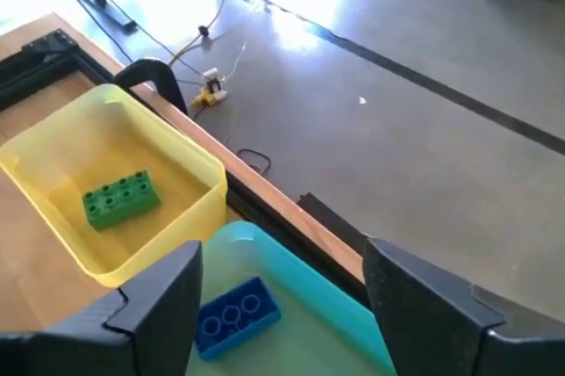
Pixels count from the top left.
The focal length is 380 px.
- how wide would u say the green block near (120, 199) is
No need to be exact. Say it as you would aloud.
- Four centimetres
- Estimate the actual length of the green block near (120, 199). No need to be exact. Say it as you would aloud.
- Six centimetres
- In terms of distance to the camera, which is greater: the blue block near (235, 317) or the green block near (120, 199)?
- The green block
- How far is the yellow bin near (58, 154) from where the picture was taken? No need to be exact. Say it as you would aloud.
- Thirty-eight centimetres
